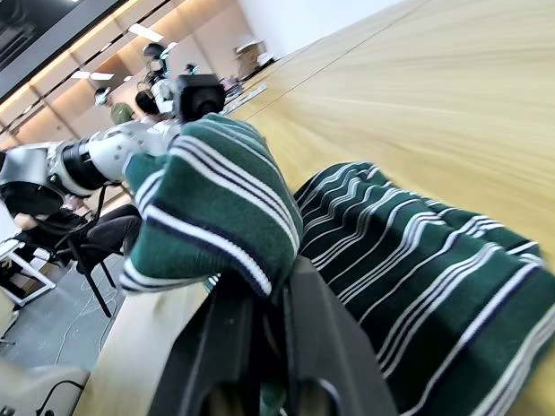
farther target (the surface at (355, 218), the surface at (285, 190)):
surface at (355, 218)
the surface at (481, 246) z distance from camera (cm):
13.6
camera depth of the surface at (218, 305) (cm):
6.4
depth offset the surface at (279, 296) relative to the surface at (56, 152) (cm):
-27.8
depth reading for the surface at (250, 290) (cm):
6.9
